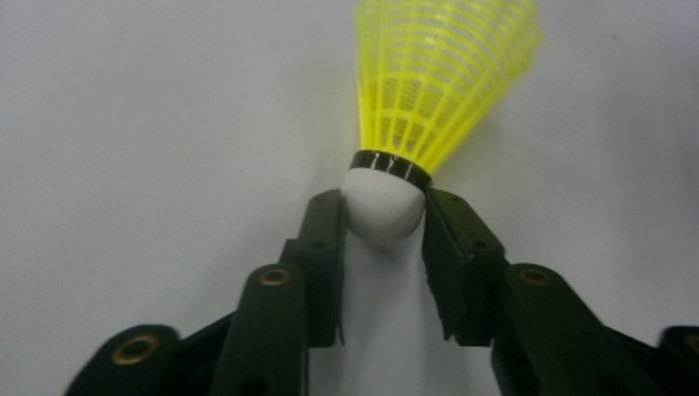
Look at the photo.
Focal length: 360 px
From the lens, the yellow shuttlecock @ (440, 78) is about 10.4cm away.
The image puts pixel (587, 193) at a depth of 14.5cm.
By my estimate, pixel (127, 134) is 12.6cm from the camera.
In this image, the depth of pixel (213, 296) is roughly 10.4cm.
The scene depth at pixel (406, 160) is 9.5cm.
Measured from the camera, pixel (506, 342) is 6.9cm away.
